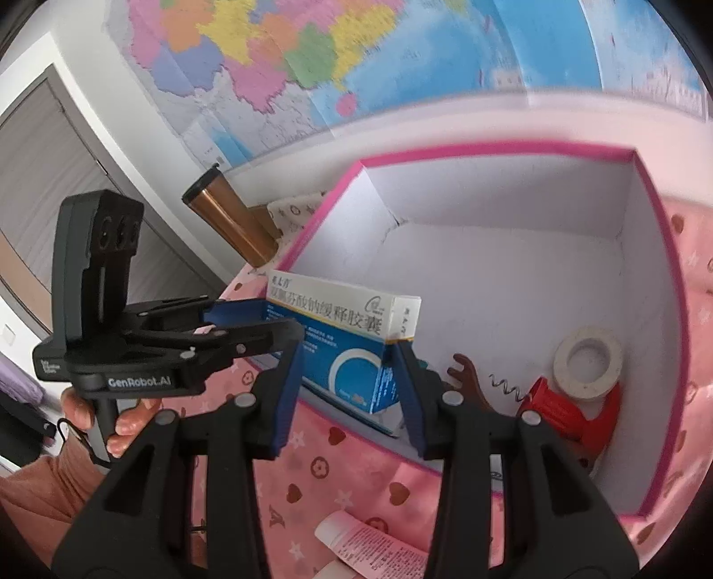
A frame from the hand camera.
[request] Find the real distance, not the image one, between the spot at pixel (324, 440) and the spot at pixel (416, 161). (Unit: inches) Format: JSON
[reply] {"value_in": 11.2}
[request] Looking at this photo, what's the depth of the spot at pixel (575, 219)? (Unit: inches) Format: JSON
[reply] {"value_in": 7.5}
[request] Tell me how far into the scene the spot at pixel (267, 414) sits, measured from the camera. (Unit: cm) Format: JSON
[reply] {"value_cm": 7.2}
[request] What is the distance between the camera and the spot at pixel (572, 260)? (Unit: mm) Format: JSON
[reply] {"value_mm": 193}
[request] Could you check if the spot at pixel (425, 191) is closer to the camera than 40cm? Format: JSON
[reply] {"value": true}
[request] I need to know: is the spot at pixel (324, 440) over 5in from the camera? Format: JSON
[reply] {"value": true}
